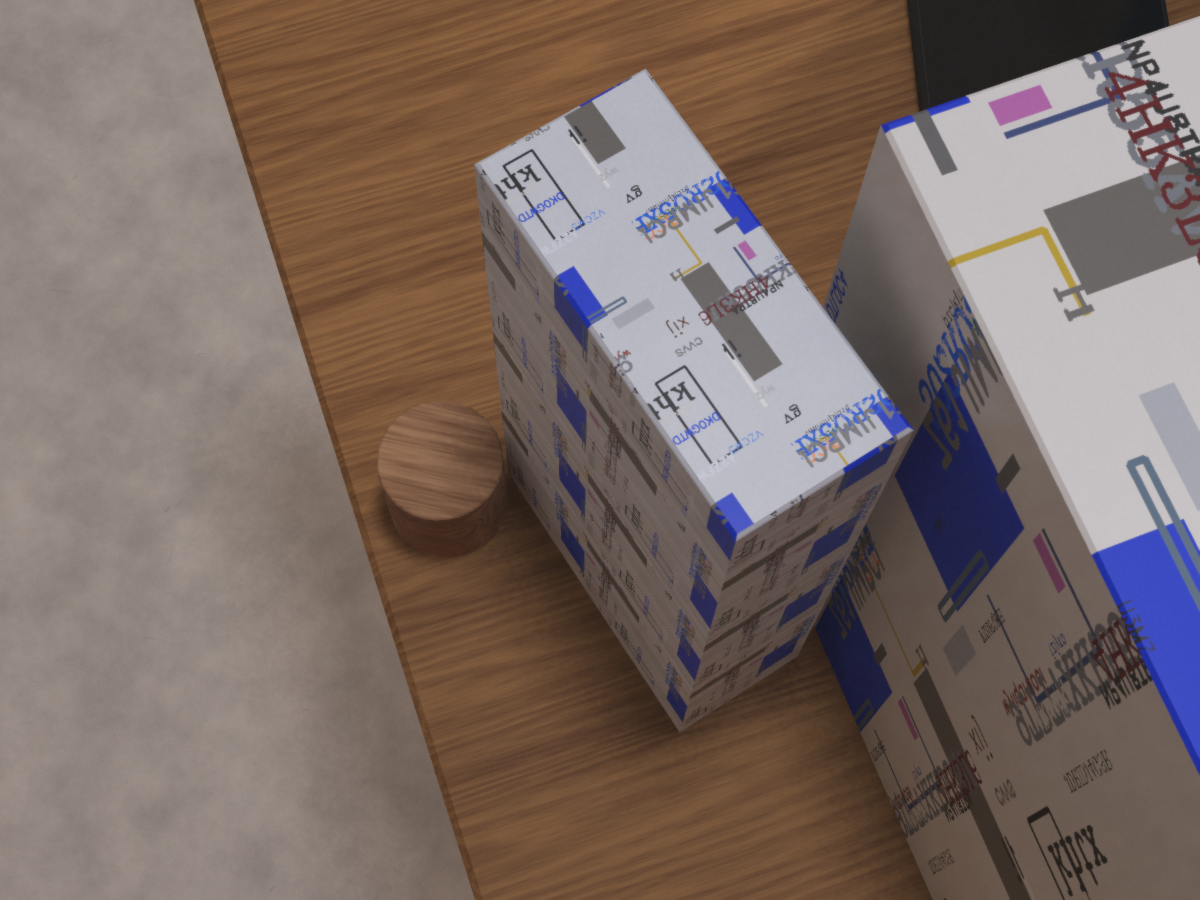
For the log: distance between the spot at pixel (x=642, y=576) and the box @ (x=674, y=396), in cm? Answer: 9.5 centimeters.
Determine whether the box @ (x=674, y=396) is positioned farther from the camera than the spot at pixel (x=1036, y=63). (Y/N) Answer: N.
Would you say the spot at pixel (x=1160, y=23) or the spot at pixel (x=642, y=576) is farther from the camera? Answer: The spot at pixel (x=1160, y=23).
